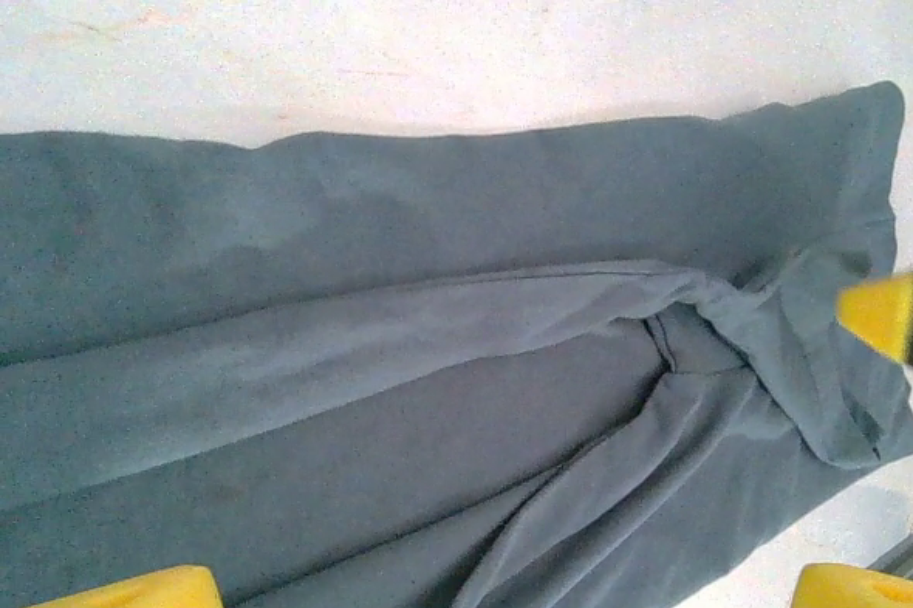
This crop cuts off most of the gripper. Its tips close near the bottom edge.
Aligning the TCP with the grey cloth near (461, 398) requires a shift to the left.
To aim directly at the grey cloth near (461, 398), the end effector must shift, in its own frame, down.
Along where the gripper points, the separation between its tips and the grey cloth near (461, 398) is 13.1 centimeters.
